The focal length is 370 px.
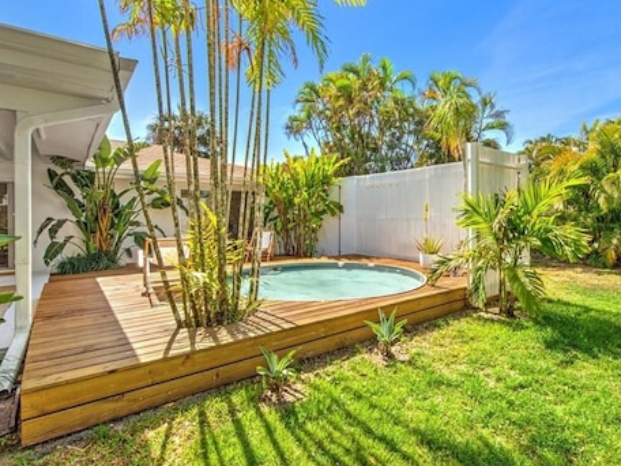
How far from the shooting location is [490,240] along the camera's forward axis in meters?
5.77

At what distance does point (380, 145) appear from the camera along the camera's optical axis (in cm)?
2084

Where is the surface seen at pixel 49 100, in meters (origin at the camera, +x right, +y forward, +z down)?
(-3.17, 4.79, -1.65)

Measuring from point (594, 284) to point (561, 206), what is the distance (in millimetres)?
4000

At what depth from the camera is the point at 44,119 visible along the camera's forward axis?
4.82 meters

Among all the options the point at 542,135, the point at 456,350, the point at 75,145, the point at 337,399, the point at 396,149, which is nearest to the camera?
the point at 337,399

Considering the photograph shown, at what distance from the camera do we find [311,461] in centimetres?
279

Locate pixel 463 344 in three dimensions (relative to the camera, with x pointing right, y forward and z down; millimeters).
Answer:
(2099, 4961, 1497)

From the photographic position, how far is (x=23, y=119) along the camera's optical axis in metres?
4.74

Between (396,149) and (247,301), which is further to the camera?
(396,149)

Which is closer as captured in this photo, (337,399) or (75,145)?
(337,399)

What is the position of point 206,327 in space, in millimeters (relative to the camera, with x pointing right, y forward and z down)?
(-1213, 4640, 1118)

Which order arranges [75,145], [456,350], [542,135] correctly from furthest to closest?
[542,135] > [75,145] > [456,350]

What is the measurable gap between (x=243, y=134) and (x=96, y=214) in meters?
6.54

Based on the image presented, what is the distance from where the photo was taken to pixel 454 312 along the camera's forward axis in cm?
633

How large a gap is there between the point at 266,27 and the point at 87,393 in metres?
4.18

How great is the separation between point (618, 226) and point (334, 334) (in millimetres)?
10553

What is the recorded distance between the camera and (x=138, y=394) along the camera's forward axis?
3.61 meters

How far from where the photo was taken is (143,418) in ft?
11.5

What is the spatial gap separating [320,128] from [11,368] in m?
18.6

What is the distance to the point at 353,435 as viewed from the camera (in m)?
3.07

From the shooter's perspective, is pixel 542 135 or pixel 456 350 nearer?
pixel 456 350

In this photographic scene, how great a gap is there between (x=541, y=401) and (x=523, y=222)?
298 centimetres
